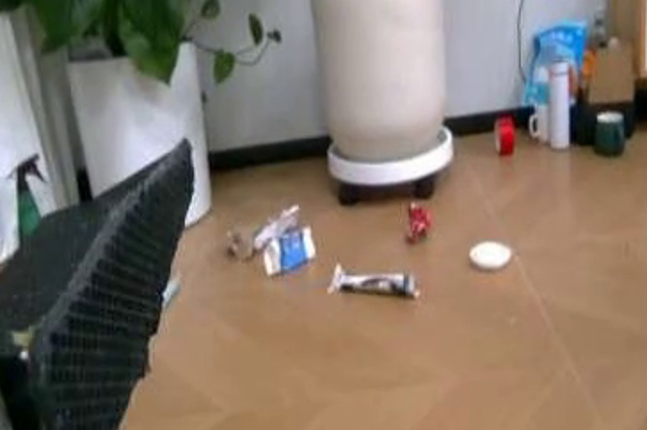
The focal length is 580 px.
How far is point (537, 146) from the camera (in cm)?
195.6
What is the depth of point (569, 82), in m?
1.88
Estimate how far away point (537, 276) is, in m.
1.25
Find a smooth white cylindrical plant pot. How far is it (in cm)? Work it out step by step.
Position in the image: (377, 23)
Endpoints: (322, 74), (444, 58)
Apparent size = √((444 - 322)² + (74 - 58)²) = 123 px
Actual size ≈ 35.1 cm
Distance from the camera = focal length · actual size / apparent size = 580 · 35.1 / 123 = 165.5 cm
